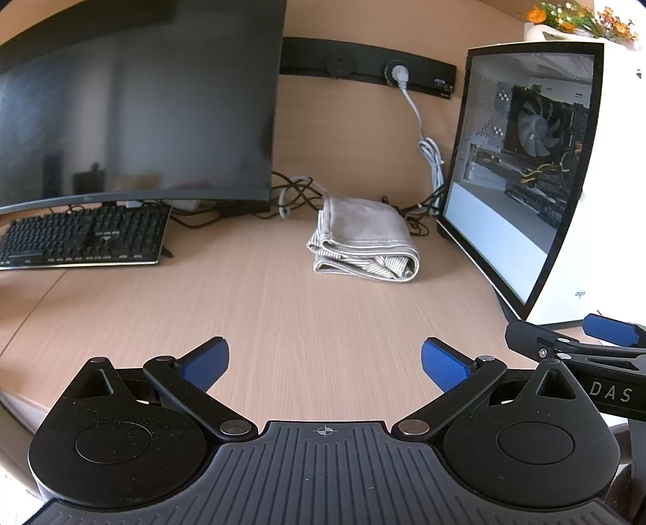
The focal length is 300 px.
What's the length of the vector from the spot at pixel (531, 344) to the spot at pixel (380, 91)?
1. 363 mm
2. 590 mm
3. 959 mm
2. 590 mm
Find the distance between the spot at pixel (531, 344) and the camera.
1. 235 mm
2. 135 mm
2. 135 mm
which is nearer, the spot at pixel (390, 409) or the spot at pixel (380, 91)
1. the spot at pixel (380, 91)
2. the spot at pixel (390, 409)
2. the spot at pixel (390, 409)
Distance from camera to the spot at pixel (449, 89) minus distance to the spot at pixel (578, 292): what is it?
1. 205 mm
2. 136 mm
1. 205 mm
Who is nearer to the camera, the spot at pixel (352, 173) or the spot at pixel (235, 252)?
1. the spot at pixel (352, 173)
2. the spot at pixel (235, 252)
2. the spot at pixel (235, 252)
